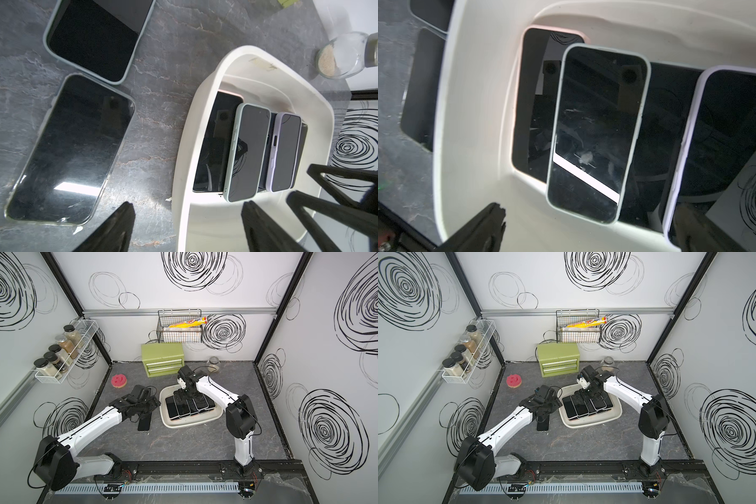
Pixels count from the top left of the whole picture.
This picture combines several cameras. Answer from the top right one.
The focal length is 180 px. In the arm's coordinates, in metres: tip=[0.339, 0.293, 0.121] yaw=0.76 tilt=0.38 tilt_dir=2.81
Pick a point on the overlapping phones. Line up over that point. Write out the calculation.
Overlapping phones: pixel (596, 130)
Where the gripper would land: (604, 160)
Offset right in the image ≈ -0.007 m
Offset up in the image ≈ 0.026 m
Image right, in the arm's axes = (cos(yaw), sin(yaw)) = (cos(0.76), sin(0.76)) = (0.725, 0.689)
Image up, in the arm's axes = (-sin(yaw), cos(yaw)) = (-0.689, 0.725)
Move = offset right × image right + offset up × image up = -0.007 × (0.725, 0.689) + 0.026 × (-0.689, 0.725) = (-0.023, 0.014) m
Goal = tip + move = (0.339, 0.293) + (-0.023, 0.014) = (0.316, 0.307) m
Length of the move = √((-0.023)² + 0.014²) = 0.027 m
Lined up already (within 0.02 m)? 0.027 ≥ 0.02, so no
